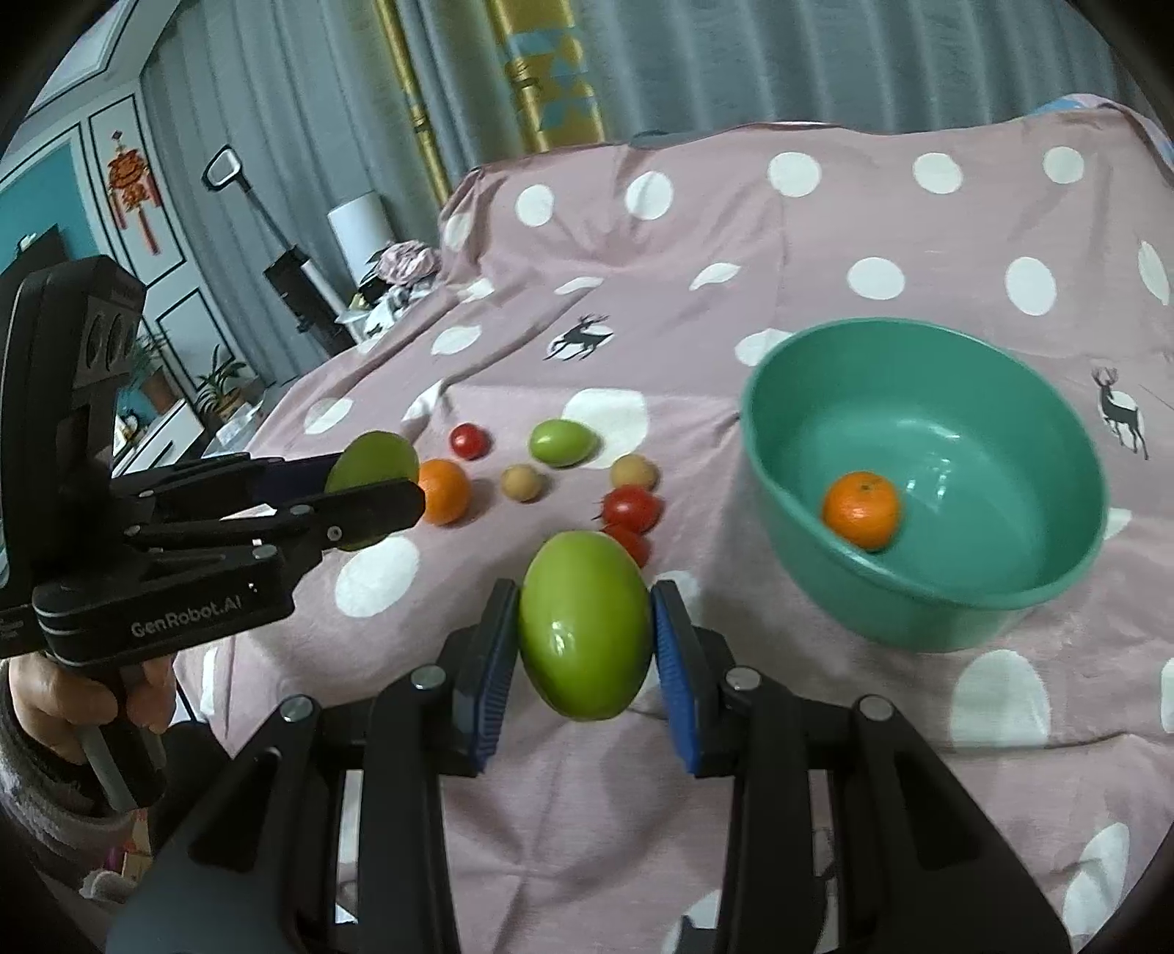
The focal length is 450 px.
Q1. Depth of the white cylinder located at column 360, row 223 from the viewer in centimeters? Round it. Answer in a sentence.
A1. The white cylinder located at column 360, row 223 sits about 101 centimeters away.

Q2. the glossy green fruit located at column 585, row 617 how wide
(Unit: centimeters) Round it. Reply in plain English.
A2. The glossy green fruit located at column 585, row 617: about 3 centimeters.

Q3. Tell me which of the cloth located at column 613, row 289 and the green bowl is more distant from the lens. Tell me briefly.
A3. The cloth, by depth.

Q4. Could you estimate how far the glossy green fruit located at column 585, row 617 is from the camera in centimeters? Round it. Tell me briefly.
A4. 10 centimeters or so.

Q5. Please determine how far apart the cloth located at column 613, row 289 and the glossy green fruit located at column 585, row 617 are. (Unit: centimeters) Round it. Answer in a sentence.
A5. It's about 54 centimeters.

